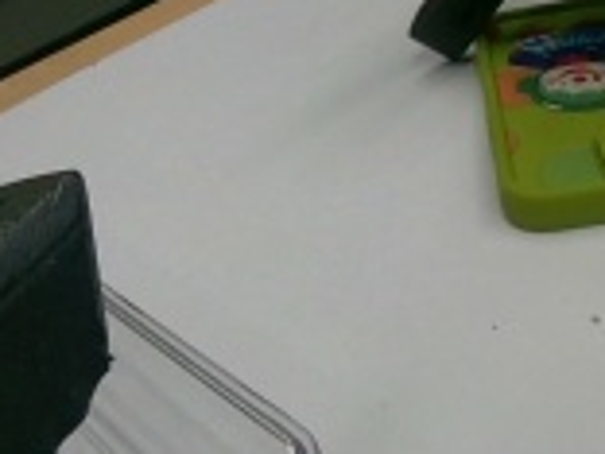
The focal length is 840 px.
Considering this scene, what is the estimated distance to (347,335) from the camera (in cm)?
24.9

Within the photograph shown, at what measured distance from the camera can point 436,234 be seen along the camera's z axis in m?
0.28

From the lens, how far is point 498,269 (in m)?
0.26

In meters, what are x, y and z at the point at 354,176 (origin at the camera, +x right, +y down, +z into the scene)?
(0.021, -0.019, 0.320)

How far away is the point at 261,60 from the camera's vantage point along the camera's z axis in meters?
0.43

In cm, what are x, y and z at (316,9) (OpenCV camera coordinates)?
(0.9, -12.0, 47.0)

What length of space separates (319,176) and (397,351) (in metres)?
0.10

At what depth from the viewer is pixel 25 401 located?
8.3 cm

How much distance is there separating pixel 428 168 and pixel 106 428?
0.15 m

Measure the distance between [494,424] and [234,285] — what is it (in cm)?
10.7

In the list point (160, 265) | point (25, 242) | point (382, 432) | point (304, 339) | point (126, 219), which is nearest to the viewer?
point (25, 242)

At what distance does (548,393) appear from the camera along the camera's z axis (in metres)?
0.21

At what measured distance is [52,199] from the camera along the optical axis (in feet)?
0.30

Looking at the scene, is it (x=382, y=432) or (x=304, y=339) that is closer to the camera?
(x=382, y=432)

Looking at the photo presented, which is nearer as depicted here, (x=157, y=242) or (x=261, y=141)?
(x=157, y=242)

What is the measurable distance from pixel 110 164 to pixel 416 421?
0.21 metres

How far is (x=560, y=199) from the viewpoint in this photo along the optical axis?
0.26 metres

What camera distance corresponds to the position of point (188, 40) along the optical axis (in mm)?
472

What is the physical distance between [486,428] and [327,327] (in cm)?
6.4

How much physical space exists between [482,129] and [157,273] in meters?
0.13

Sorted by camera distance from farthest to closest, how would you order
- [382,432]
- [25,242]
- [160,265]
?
[160,265] > [382,432] > [25,242]

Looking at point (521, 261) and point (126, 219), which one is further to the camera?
point (126, 219)

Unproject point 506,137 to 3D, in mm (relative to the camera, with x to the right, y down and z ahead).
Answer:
(72, -32, 292)
